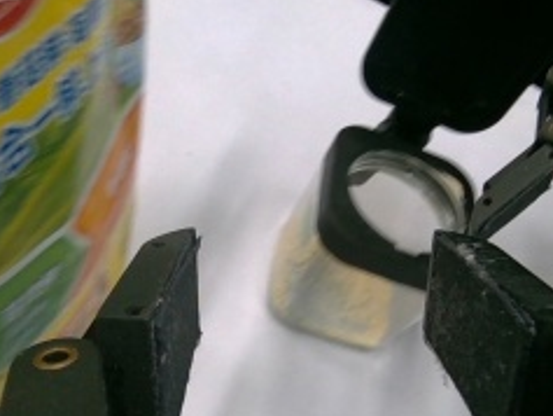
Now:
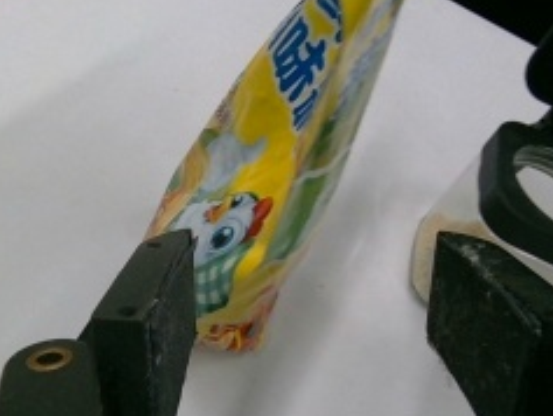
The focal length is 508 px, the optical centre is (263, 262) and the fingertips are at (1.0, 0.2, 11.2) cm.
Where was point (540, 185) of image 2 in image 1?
[387, 191]
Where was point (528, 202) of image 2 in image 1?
[360, 220]
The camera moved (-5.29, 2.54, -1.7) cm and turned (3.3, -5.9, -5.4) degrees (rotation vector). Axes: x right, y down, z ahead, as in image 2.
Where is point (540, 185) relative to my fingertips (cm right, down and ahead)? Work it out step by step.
Match in image 1: (387, 191)
Lens distortion: small
Corrected for the turn = (387, 191) rotated by (-3.3, 5.9, 5.4) degrees = (448, 234)
Disparity in x = 448 − 540 = -92 px
Pixels from centre = 448 − 263 = 185 px
Depth = (focal length × move right − pixels from centre × move ahead) ÷ disparity = (508 × (-5.29) − 185 × (-1.7)) ÷ (-92) = (-2687.32 − (-314.5)) ÷ (-92) = -2372.82 ÷ (-92) = 25.8 cm
Right of the camera = (x − centre x) × depth ÷ focal length = (540 − 263) × 25.8 ÷ 508 = 14.1 cm
Down from the camera = (y − centre y) × depth ÷ focal length = (185 − 262) × 25.8 ÷ 508 = -3.9 cm
Offset = (right, down, depth) − fingertips = (14.1, -3.9, 25.8) − (1.0, 0.2, 11.2) = (13.1, -4.1, 14.6) cm
Between the fingers? no
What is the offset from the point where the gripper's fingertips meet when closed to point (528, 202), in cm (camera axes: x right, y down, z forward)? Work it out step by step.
Match in image 1: (360, 220)
Lens distortion: small
Corrected for the turn = (360, 220) rotated by (-3.3, 5.9, 5.4) degrees = (417, 261)
Disparity in x = 417 − 528 = -111 px
Pixels from centre = 417 − 263 = 154 px
Depth = (focal length × move right − pixels from centre × move ahead) ÷ disparity = (508 × (-5.29) − 154 × (-1.7)) ÷ (-111) = (-2687.32 − (-261.8)) ÷ (-111) = -2425.52 ÷ (-111) = 21.9 cm
Right of the camera = (x − centre x) × depth ÷ focal length = (528 − 263) × 21.9 ÷ 508 = 11.4 cm
Down from the camera = (y − centre y) × depth ÷ focal length = (202 − 262) × 21.9 ÷ 508 = -2.6 cm
Offset = (right, down, depth) − fingertips = (11.4, -2.6, 21.9) − (1.0, 0.2, 11.2) = (10.4, -2.8, 10.7) cm
Between the fingers? no
